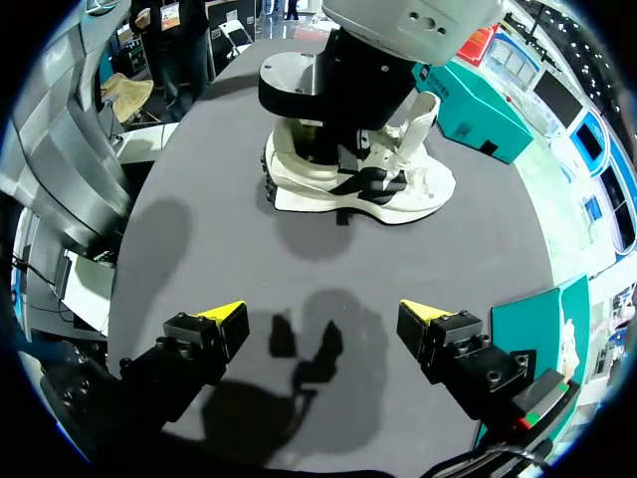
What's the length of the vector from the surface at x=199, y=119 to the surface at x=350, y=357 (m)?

~0.501 m.

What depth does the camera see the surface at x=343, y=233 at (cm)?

~28.2 cm.

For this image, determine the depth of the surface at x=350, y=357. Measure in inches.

~8.5 in.

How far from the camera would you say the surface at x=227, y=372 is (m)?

~0.187 m.

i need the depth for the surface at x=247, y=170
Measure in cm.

~30.6 cm.

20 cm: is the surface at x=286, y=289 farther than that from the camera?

Yes.

